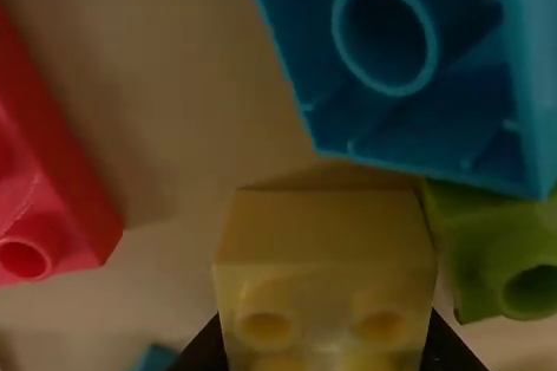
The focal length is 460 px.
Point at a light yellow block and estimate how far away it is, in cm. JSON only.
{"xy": [326, 274], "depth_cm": 6.4}
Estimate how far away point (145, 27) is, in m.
0.067
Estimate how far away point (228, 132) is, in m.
0.076
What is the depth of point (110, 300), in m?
0.094
